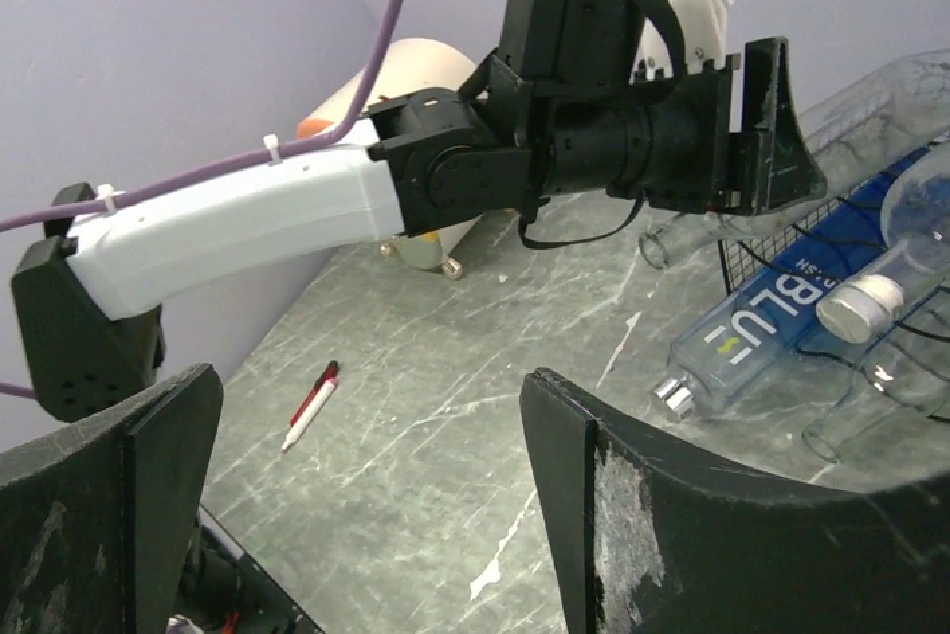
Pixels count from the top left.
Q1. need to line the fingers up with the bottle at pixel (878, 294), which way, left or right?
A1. right

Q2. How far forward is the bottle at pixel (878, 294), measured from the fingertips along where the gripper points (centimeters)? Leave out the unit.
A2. 13.9

